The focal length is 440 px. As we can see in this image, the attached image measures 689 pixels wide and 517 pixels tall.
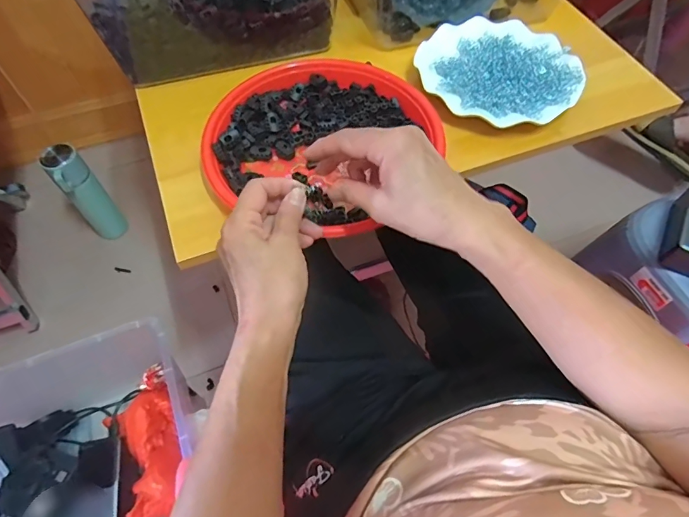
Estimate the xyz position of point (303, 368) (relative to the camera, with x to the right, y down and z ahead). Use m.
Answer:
(-0.041, 0.110, 0.437)

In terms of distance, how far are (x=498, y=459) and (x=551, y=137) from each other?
36.0 cm

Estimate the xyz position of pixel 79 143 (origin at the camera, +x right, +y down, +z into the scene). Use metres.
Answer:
(-0.673, -0.291, 1.116)

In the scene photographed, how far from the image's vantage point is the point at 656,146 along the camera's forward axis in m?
1.019

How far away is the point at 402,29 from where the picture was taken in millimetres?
571

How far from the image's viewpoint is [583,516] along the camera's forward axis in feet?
0.796

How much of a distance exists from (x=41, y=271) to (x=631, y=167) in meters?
1.459

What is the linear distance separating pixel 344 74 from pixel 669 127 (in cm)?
88.5

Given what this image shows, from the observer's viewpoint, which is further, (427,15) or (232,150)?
(427,15)

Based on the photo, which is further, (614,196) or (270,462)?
(614,196)

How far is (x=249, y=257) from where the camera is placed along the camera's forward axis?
0.311 m

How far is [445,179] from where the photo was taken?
311 millimetres

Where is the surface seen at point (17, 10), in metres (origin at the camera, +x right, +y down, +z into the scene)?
(-0.664, -0.504, 0.892)

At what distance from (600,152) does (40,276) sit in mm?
1404

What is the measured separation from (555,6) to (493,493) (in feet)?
2.057

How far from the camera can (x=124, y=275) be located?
3.258 feet

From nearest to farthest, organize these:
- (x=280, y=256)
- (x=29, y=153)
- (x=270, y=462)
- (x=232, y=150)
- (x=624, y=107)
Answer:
(x=270, y=462), (x=280, y=256), (x=232, y=150), (x=624, y=107), (x=29, y=153)

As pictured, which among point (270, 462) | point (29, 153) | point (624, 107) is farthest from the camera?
point (29, 153)

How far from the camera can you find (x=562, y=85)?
493 mm

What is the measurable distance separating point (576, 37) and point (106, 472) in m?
0.812

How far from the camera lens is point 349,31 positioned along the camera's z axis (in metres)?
0.592

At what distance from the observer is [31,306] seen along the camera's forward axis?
0.950 meters

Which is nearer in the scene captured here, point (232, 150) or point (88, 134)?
point (232, 150)
